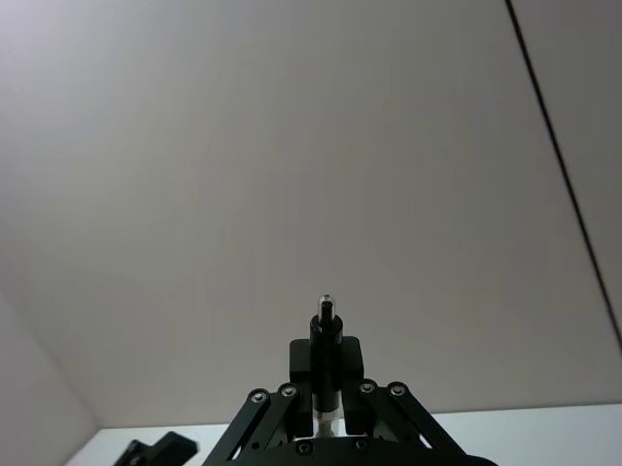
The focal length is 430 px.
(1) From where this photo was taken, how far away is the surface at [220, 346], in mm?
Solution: Somewhere near 655 mm.
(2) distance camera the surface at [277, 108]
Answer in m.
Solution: About 0.448 m.
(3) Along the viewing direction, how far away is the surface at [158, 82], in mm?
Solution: The surface at [158, 82] sits about 489 mm away.
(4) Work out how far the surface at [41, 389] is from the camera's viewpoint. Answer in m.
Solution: I'd say 0.833 m.
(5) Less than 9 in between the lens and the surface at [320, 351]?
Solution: Yep.
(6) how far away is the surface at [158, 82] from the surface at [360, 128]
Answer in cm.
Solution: 24.4 cm
